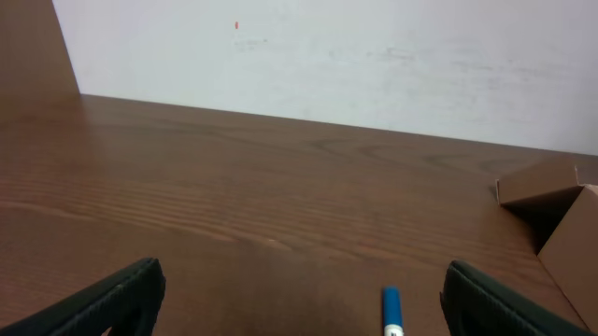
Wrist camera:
Measured along the approach axis, the fingertips are short of the box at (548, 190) by 220 mm.
Depth-wise, along the approach, the blue marker lies in front of the fingers by 123 mm.
The lateral shift required before the jaws line up with the box is 277 mm right.
